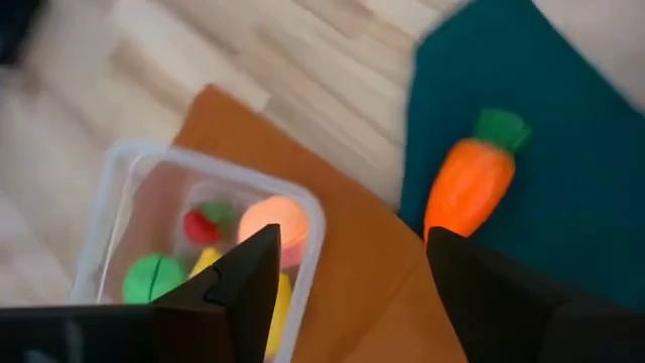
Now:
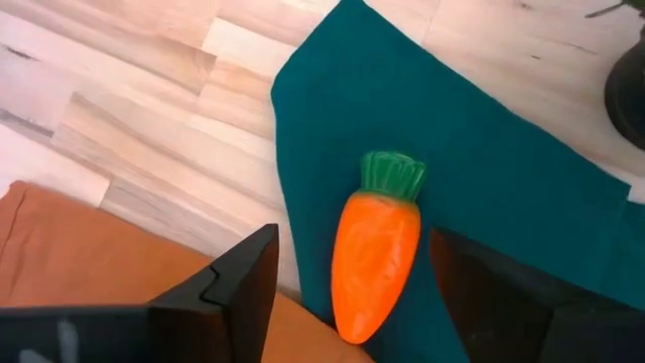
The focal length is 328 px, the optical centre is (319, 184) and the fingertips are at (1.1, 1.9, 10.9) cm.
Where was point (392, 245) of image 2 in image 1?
[487, 180]
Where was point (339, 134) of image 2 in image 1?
[463, 93]
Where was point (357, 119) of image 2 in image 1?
[482, 84]
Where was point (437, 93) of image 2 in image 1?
[563, 77]
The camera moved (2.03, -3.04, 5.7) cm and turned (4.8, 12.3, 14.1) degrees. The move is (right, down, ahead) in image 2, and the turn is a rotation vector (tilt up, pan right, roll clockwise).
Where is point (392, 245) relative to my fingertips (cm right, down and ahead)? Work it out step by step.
Same point in image 1: (487, 180)
Lens distortion: small
Corrected for the turn = (487, 180) rotated by (-4.8, -12.3, -14.1) degrees = (404, 177)
Shift in y = 177 - 245 = -68 px
Pixels from centre = 177 - 184 = -7 px
Depth = (focal length * move down - pixels from centre * move ahead) / shift = (328 * (-3.04) - (-7) * 5.7) / (-68) = (-997.12 - (-39.9)) / (-68) = -957.22 / (-68) = 14.1 cm
Right of the camera = (x - centre x) * depth / focal length = (392 - 319) * 14.1 / 328 = 3.1 cm
Down from the camera = (y - centre y) * depth / focal length = (245 - 184) * 14.1 / 328 = 2.6 cm
From the fingertips = (right, down, depth) - fingertips = (3.1, 2.6, 14.1) - (1.1, 1.9, 10.9) = (2.0, 0.7, 3.2) cm
Would closing now pinch that exact spot? no
